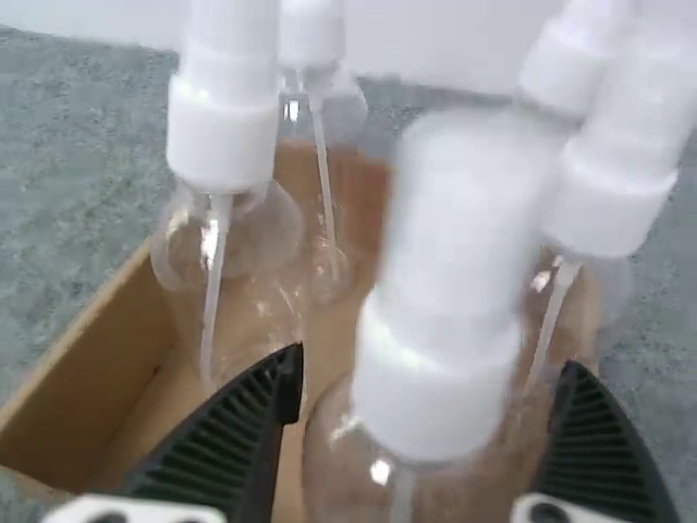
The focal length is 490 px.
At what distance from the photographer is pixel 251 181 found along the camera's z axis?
0.105 meters

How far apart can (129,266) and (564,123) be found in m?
0.142

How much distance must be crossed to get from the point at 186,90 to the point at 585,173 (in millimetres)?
82

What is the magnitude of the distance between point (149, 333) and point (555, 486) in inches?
5.80

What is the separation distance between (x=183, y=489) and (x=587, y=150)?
0.316ft

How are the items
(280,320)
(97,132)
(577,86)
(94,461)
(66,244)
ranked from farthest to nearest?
(97,132) > (66,244) > (280,320) > (94,461) > (577,86)

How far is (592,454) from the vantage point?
0.290ft

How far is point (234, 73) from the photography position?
0.304ft

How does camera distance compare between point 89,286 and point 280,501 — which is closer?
point 280,501

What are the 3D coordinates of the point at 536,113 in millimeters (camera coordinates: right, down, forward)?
(50, -42, 140)

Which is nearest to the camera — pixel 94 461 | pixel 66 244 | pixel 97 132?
pixel 94 461

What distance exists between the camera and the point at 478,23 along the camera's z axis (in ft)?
1.094

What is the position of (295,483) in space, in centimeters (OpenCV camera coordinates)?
(-2.2, 7.7, 17.2)

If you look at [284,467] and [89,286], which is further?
[89,286]

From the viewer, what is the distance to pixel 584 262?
11.8 cm

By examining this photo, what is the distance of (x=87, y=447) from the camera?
0.161 m

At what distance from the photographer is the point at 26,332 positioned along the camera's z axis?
20.3 centimetres

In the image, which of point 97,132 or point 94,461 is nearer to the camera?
point 94,461

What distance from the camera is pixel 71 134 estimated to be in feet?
0.967

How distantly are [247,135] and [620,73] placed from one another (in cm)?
7.1

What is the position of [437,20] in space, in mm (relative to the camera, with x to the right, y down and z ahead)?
(54, -165, 336)

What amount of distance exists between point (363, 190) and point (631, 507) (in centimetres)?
16.7

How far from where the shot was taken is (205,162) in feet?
0.329
